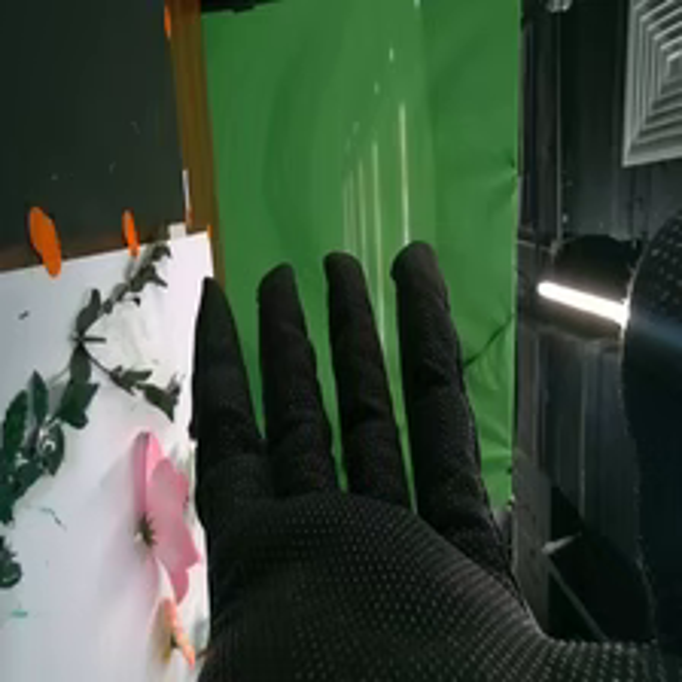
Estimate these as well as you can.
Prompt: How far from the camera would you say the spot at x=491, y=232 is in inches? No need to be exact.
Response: 41

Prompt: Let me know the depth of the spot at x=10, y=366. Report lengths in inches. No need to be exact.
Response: 6

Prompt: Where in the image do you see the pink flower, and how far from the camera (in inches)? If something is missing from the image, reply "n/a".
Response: x=159, y=516, 9 inches

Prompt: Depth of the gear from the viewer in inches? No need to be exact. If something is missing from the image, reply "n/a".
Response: n/a

